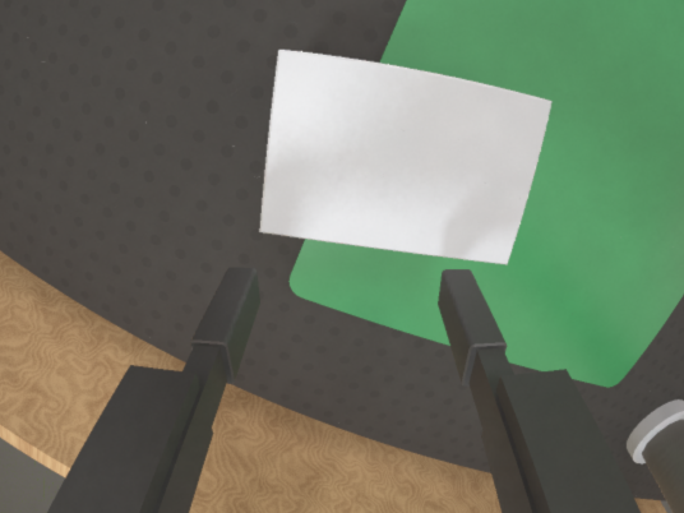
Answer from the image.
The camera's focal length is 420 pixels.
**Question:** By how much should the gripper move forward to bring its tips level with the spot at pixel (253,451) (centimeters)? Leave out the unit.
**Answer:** 8.3

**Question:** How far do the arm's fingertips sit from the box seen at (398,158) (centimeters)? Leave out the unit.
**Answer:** 4.9

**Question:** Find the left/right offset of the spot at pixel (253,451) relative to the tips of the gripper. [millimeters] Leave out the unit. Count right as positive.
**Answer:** -75

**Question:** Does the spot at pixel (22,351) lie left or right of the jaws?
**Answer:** left

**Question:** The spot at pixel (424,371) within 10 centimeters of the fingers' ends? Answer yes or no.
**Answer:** No

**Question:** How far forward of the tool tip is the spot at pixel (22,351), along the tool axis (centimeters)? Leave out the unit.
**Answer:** 6.2

